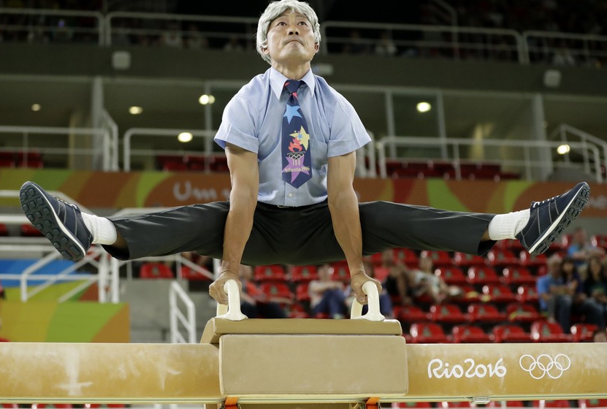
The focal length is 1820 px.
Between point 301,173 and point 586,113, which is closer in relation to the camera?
point 301,173

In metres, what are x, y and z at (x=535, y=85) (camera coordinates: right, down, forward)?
(4.02, -2.06, 31.60)

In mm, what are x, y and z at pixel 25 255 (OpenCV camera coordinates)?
(-3466, 632, 22667)

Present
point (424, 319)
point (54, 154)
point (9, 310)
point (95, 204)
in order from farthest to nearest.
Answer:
point (54, 154), point (95, 204), point (424, 319), point (9, 310)

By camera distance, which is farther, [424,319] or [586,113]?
[586,113]

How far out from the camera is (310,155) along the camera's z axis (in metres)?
6.74

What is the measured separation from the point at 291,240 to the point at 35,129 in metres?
18.1

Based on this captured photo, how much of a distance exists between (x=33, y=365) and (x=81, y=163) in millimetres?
25525

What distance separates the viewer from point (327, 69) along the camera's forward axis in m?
29.7

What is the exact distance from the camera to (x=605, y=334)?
58.3ft

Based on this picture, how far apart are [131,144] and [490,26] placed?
25.4 feet

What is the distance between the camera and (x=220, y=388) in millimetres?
5960

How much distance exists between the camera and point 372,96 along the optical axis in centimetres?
3200

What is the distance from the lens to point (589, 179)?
28.2 m

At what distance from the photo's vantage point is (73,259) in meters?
6.08

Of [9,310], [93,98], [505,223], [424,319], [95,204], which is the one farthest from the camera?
[93,98]

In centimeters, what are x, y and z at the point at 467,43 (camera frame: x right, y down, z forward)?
(297, -291, 3295)

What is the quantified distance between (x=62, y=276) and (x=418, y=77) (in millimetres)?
15609

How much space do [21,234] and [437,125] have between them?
10.4 m

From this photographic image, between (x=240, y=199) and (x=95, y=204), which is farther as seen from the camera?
(x=95, y=204)

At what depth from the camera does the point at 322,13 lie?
120ft

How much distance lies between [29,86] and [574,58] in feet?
36.8

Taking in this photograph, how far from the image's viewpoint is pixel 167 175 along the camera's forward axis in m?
24.1
